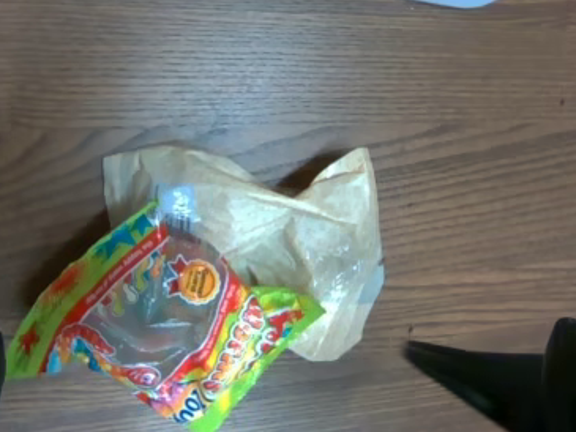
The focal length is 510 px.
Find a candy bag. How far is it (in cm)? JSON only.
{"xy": [145, 314], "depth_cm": 29.2}
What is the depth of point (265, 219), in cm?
32.5
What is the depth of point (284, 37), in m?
0.37
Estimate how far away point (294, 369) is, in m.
0.39
